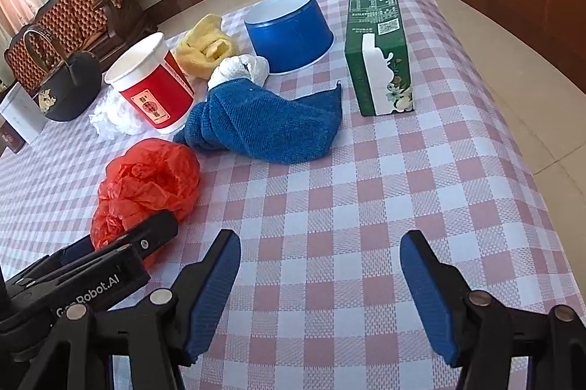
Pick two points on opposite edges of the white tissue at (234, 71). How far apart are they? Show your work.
Actual size ≈ 4.9 cm
Edges: (212, 73), (269, 69)
Size in the image = √((269 − 212)² + (73 − 69)²) = 57 px
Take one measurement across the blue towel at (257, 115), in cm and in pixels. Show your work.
Actual size ≈ 4.9 cm
Edges: (256, 158), (259, 86)
Size in the image = √((259 − 256)² + (158 − 86)²) = 72 px
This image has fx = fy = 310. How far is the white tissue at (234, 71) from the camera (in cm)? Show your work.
Distance = focal length × actual size ÷ size in the image = 310 × 4.9 ÷ 57 = 26.6 cm
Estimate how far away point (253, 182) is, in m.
0.203
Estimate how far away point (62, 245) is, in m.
0.231
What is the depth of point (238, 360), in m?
0.129
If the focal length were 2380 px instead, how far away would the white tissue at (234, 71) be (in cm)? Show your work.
Distance = focal length × actual size ÷ size in the image = 2380 × 4.9 ÷ 57 = 204.6 cm
